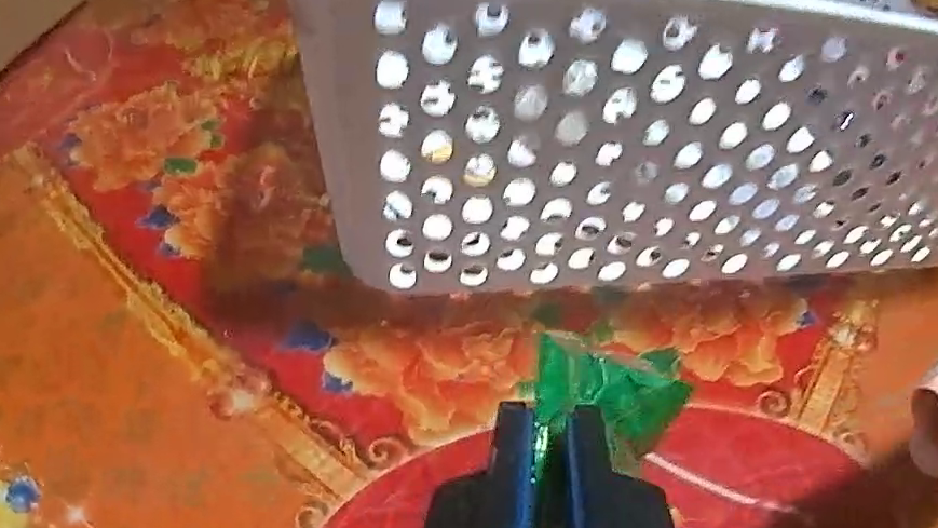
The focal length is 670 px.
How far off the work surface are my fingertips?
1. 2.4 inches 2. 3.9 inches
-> 1.
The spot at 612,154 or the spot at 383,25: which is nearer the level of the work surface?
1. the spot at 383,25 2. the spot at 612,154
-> 2.
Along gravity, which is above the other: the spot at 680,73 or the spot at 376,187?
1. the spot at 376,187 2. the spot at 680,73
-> 2.
